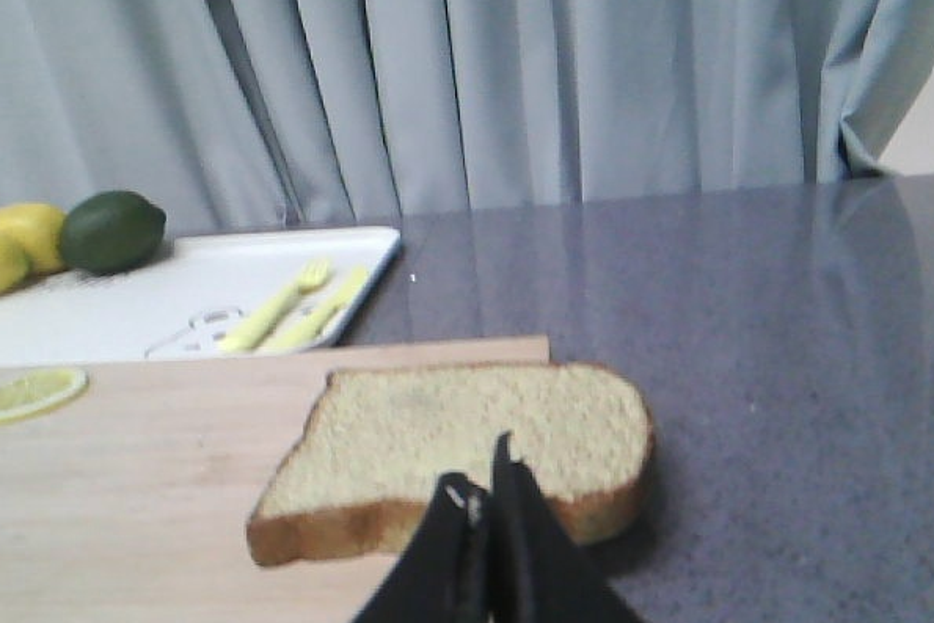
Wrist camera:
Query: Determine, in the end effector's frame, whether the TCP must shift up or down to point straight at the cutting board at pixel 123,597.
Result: For pointing at the cutting board at pixel 123,597, the required vertical shift in the gripper's frame is down.
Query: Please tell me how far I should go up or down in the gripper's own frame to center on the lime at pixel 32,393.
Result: The up/down offset of the lime at pixel 32,393 from the tool axis, in the gripper frame, is 112 mm down.
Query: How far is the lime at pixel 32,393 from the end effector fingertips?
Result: The lime at pixel 32,393 sits 378 mm from the gripper's fingertips.
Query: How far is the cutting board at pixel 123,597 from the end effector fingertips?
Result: The cutting board sits 195 mm from the gripper's fingertips.
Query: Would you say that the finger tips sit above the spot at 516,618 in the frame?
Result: Yes.
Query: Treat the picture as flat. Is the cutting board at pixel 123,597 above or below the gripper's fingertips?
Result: In the picture, the cutting board at pixel 123,597 is below the gripper's fingertips.
